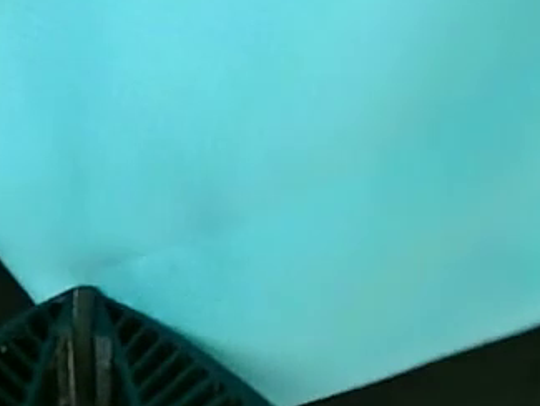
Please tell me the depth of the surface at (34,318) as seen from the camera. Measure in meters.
0.11 meters.
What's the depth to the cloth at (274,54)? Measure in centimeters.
12 centimeters.
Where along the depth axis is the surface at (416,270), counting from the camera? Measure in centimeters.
14 centimeters.
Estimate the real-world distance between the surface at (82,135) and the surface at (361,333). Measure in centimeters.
6 centimeters.
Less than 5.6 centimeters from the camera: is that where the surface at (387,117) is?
Nope.
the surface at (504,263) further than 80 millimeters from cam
Yep.
